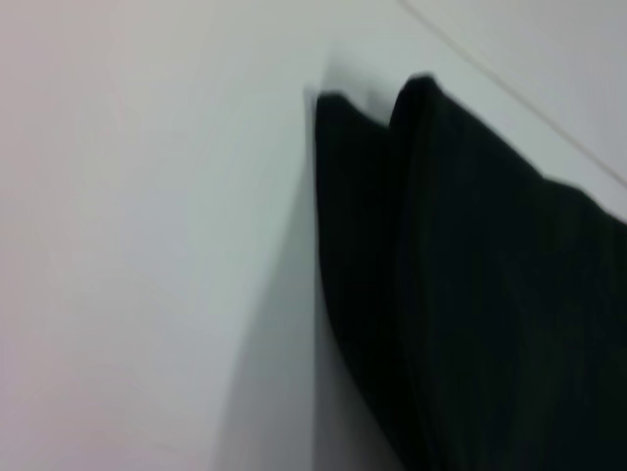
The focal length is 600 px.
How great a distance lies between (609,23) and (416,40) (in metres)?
0.359

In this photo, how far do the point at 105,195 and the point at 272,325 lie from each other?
7.8 centimetres

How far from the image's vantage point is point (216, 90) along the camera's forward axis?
24.7 cm

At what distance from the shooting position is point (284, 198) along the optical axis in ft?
0.833

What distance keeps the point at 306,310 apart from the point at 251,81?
10.2cm

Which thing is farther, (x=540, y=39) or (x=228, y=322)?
(x=540, y=39)

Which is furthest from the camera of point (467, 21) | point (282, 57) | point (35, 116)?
point (467, 21)

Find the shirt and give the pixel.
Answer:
(490,295)

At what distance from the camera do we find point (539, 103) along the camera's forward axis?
1.376ft

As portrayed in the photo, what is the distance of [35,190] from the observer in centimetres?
18.9

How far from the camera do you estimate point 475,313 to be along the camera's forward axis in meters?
0.289

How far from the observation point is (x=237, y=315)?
0.221 metres

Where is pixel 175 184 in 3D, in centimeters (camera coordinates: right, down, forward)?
(-4.8, -2.0, 22.1)

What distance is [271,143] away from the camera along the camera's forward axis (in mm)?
259

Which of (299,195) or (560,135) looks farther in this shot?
(560,135)

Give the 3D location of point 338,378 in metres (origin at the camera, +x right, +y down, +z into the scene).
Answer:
(0.013, 0.057, 0.244)

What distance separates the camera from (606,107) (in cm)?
50.5

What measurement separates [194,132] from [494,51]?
0.831 feet
